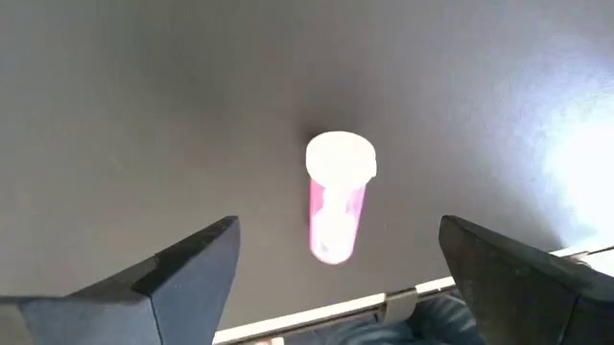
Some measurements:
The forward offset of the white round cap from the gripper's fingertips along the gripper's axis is two centimetres.
